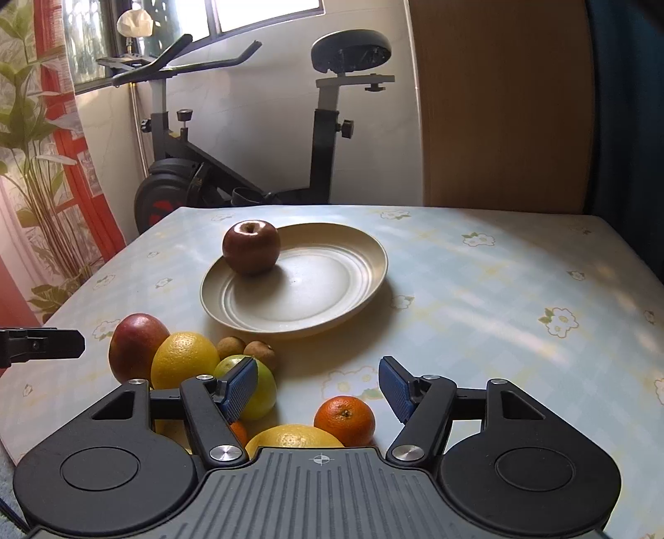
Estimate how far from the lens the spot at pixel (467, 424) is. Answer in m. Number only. 0.167
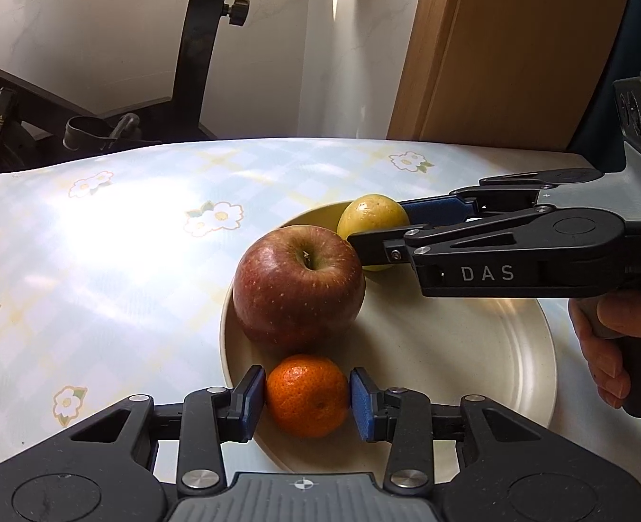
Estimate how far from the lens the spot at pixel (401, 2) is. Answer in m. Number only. 0.369
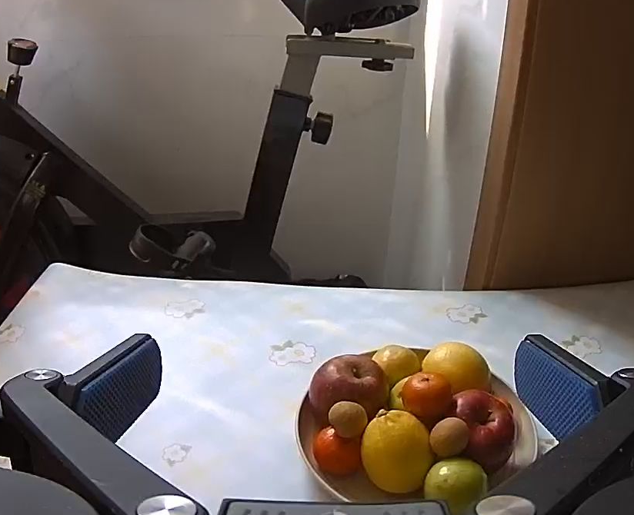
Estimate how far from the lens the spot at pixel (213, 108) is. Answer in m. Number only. 1.160
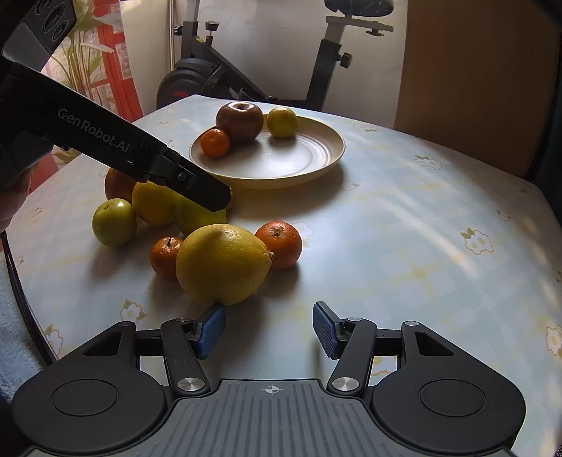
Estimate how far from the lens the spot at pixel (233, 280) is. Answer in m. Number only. 0.132
